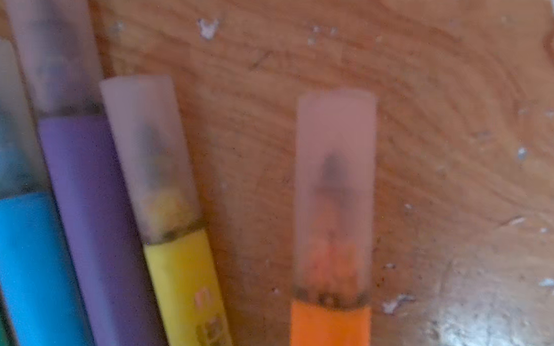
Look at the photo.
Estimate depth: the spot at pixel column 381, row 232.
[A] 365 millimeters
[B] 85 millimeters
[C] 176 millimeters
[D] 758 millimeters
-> [B]
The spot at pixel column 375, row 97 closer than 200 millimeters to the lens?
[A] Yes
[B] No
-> [A]
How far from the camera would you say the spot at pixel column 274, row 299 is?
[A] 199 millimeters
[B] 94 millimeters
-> [B]
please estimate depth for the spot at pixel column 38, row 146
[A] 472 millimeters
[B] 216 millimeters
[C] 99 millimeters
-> [C]
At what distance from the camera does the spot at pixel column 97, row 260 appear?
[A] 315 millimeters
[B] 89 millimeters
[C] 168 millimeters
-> [B]
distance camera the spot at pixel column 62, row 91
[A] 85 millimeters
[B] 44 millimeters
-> [A]
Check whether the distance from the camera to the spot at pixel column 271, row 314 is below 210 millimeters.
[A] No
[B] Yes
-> [B]
